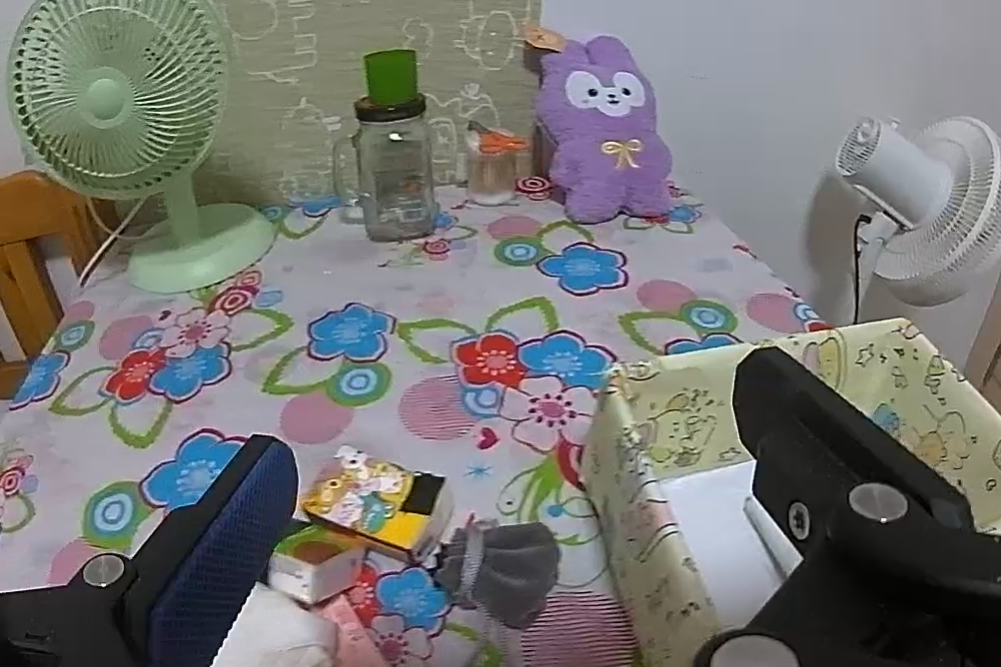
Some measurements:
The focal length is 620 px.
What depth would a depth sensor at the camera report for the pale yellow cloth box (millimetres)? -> In this image, the depth of the pale yellow cloth box is roughly 310 millimeters.
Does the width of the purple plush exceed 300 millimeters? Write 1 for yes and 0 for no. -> 0
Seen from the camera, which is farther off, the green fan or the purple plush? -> Looking at the green fan and the purple plush, the one further back is the purple plush.
